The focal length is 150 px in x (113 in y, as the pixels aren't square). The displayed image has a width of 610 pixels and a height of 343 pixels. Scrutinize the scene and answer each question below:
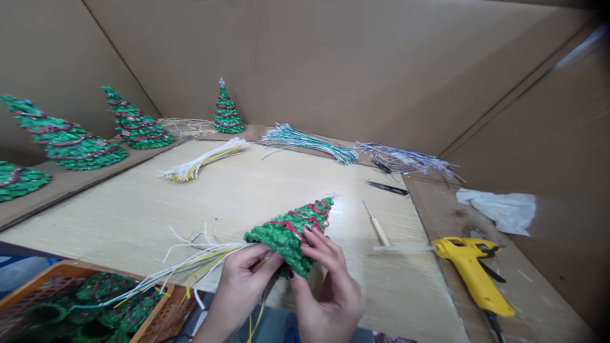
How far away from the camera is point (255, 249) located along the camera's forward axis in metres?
0.170

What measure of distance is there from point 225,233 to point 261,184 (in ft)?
0.473

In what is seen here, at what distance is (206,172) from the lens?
362 millimetres

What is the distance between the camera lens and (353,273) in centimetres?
22.2

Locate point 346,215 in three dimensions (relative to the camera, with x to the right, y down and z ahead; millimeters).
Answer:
(88, 119, 309)

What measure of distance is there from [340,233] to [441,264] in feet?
0.552

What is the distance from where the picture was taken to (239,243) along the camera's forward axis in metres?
0.206

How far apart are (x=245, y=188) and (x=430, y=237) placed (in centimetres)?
39.6

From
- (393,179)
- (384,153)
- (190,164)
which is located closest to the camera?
(190,164)

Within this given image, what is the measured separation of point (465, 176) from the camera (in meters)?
1.916

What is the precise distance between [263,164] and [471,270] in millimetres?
464

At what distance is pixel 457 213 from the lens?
34.2 cm

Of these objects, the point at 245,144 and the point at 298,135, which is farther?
the point at 298,135

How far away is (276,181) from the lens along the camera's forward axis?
14.52 inches

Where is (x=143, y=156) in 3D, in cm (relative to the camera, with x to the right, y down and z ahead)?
(-40.2, -5.5, 37.6)

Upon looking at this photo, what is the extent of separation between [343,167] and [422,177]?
9.44 inches

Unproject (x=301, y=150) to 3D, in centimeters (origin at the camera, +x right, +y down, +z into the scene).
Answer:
(-0.7, -9.5, 48.5)

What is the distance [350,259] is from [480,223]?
0.322 meters

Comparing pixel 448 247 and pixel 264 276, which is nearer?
pixel 264 276

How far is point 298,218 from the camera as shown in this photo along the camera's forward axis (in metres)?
0.211

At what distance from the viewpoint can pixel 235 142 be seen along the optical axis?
1.422 feet

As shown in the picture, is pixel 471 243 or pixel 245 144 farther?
pixel 245 144

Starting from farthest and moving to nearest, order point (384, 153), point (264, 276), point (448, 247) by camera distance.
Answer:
point (384, 153) → point (448, 247) → point (264, 276)
